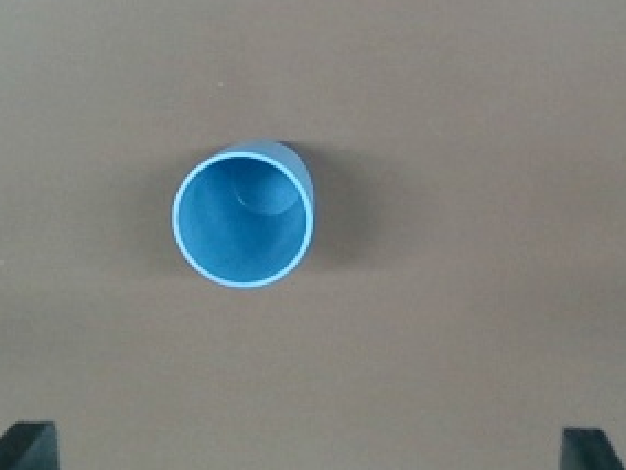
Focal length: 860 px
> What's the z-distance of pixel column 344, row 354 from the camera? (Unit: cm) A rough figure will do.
62 cm
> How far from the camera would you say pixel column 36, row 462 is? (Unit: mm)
149 mm
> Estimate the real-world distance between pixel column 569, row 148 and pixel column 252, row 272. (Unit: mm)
229 mm
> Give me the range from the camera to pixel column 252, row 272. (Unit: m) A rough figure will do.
0.51 m
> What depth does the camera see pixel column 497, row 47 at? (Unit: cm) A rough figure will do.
55 cm
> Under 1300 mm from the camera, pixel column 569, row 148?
Yes
